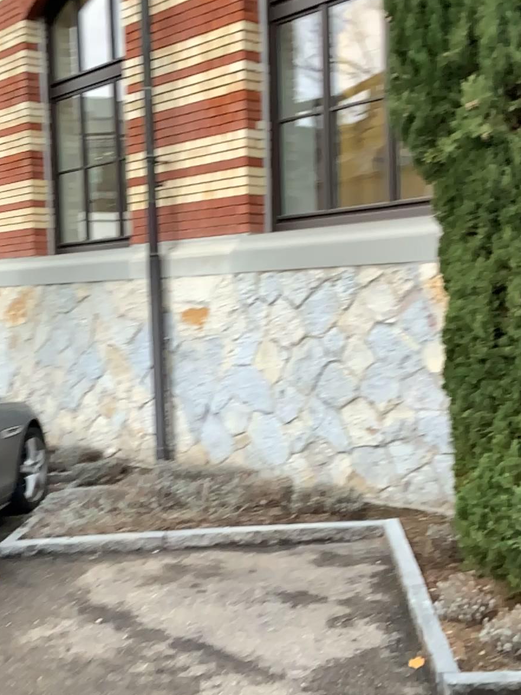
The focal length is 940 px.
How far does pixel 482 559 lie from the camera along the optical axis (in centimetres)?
376

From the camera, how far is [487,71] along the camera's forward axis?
133 inches

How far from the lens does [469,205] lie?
3.52 m

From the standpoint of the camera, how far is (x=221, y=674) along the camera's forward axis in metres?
3.65

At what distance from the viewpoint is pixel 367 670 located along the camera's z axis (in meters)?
3.58

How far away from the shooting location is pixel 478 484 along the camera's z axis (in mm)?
3661

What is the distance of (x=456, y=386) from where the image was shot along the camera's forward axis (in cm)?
379
